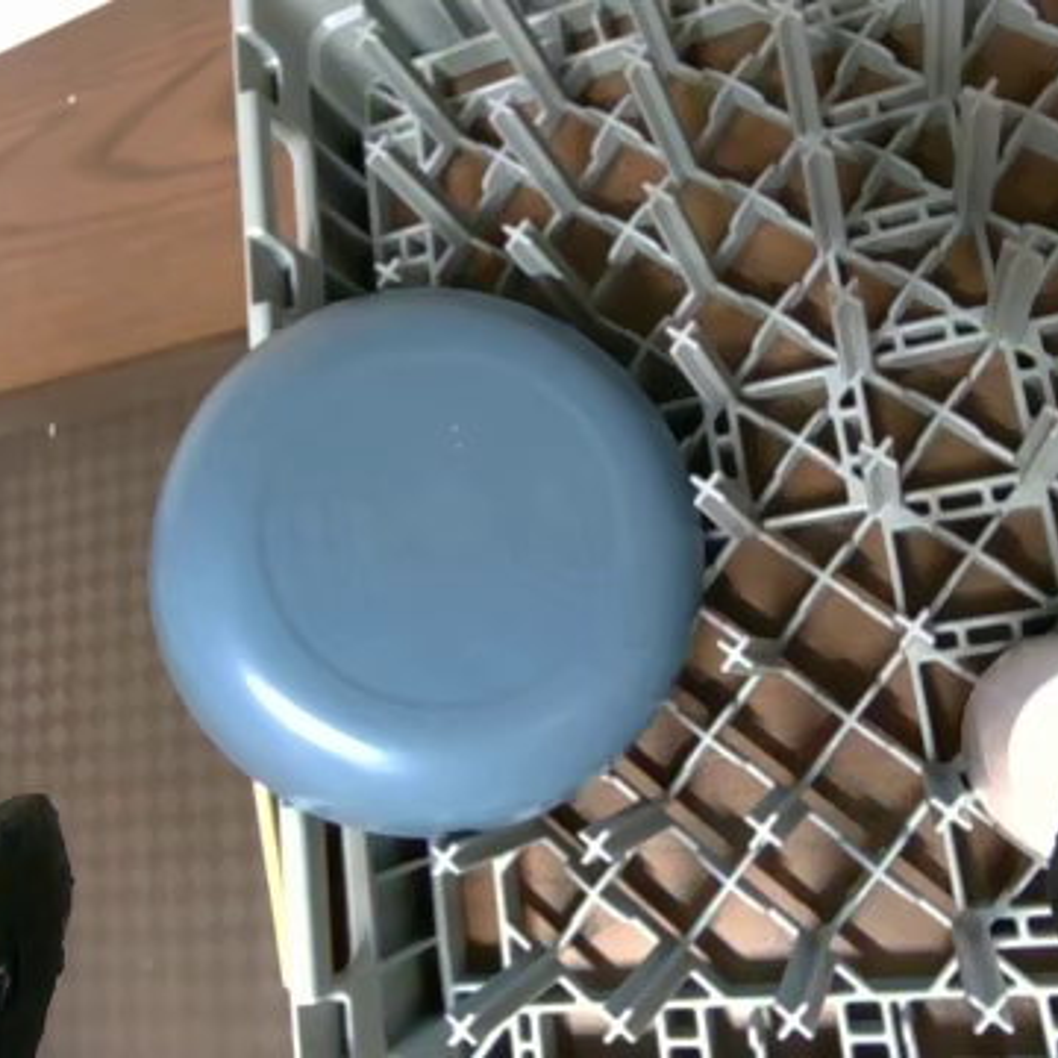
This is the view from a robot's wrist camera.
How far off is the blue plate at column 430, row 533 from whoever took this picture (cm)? 30.6
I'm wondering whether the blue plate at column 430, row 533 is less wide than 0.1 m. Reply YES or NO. NO
